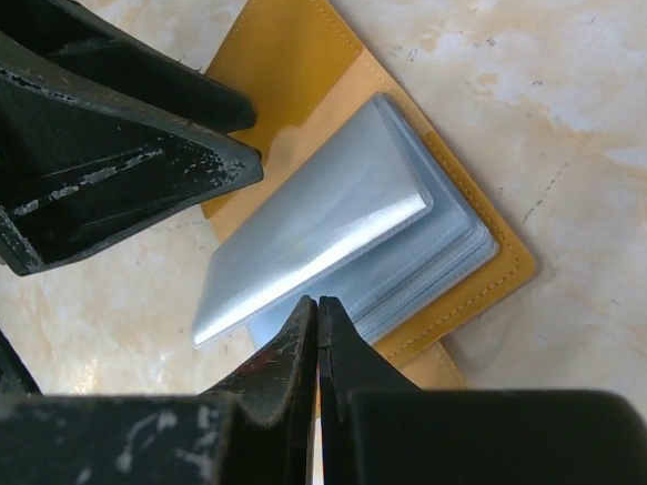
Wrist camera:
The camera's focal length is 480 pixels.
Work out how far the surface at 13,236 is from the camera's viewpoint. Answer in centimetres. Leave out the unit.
14.7

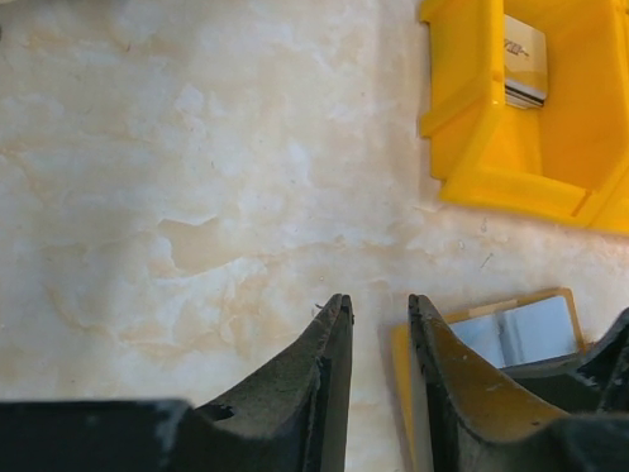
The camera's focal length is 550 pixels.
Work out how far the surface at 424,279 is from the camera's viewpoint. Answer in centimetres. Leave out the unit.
33.3

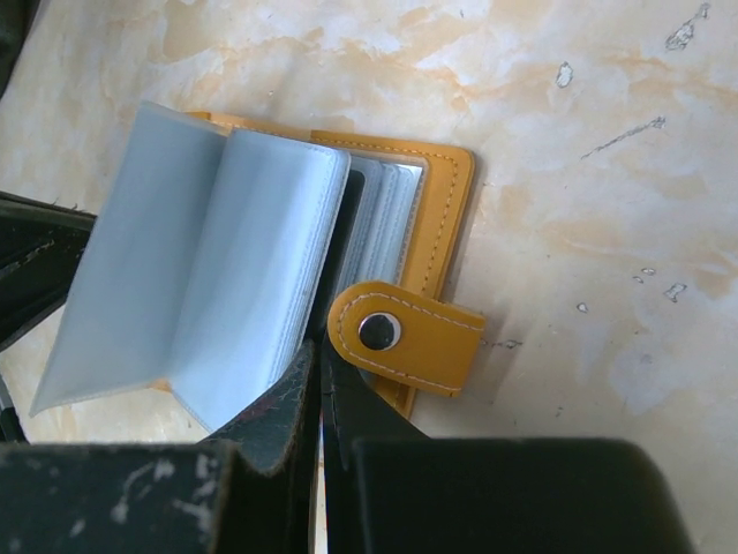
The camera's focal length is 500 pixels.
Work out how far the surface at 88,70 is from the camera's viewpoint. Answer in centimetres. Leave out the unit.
25.6

